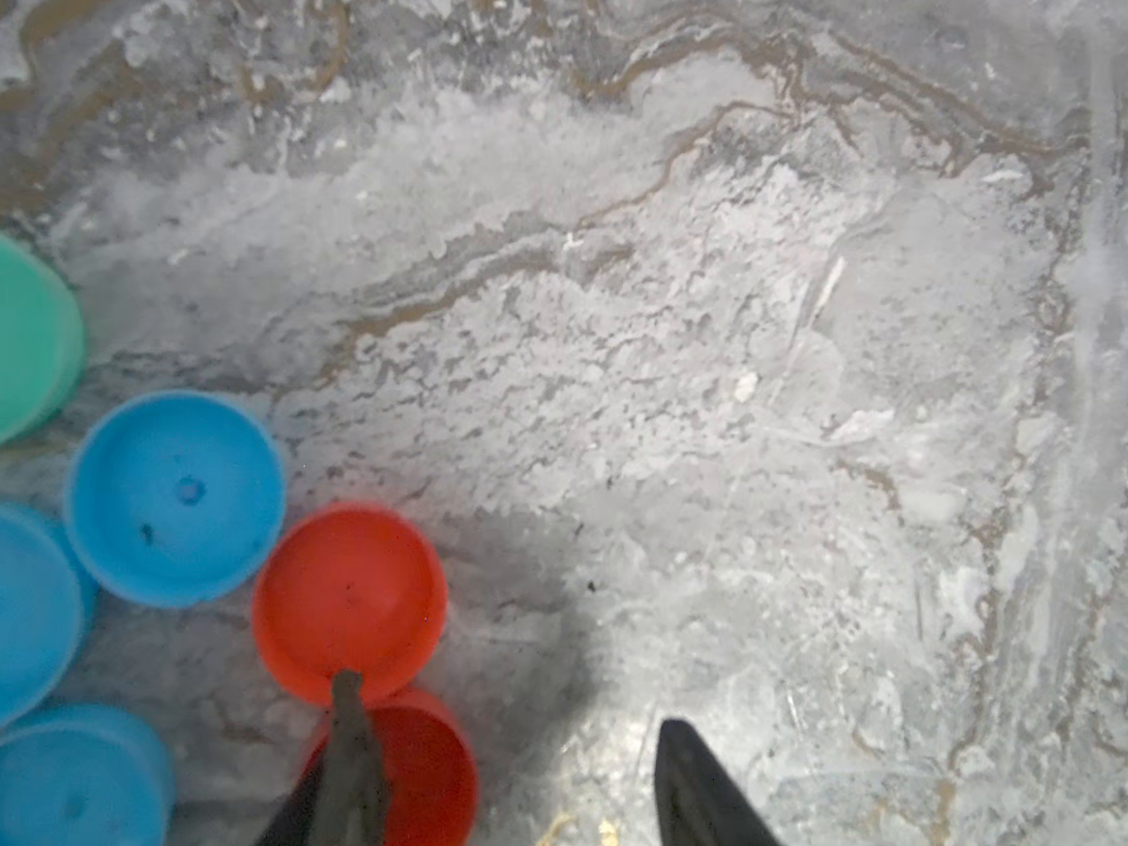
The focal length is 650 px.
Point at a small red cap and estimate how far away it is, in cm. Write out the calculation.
Pixel: (348, 607)
Edge pixels: (282, 540), (415, 674)
Apparent size = √((415 − 282)² + (674 − 540)²) = 189 px
Physical size ≈ 2.6 cm
Depth = focal length × physical size / apparent size = 650 × 2.6 / 189 = 8.9 cm
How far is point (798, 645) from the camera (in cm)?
11.9
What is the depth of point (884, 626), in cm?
12.4
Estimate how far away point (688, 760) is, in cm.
8.3
